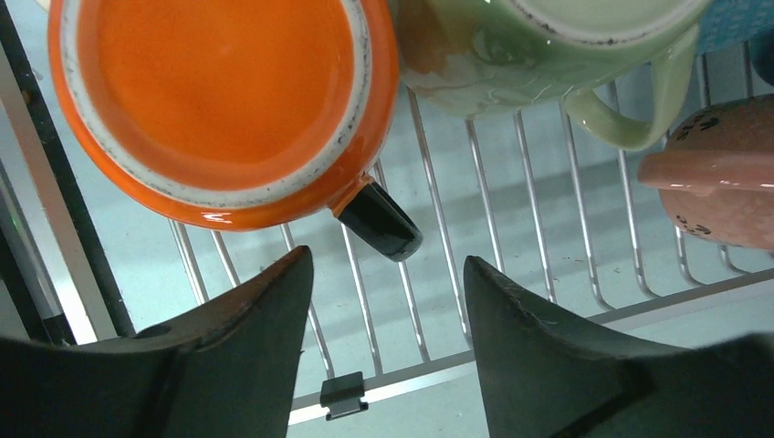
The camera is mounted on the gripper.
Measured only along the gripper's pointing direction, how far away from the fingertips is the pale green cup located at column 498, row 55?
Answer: 18 mm
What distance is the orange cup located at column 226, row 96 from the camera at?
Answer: 92 mm
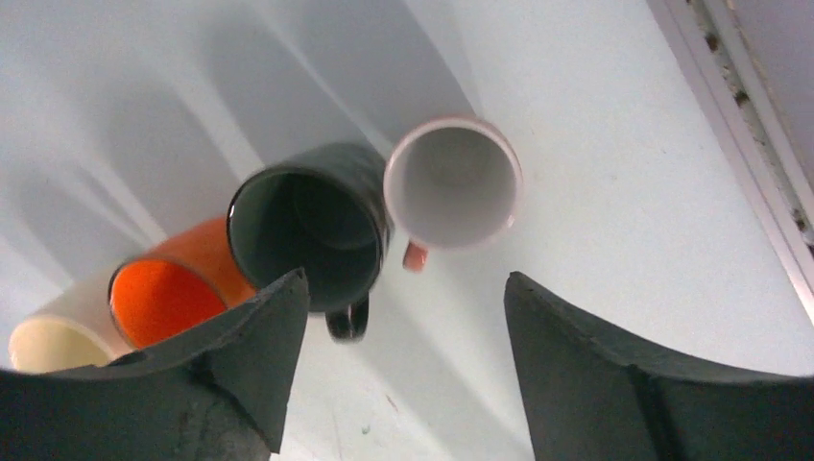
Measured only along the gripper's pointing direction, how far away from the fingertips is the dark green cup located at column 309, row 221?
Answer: 121 mm
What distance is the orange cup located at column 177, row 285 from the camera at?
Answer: 297 mm
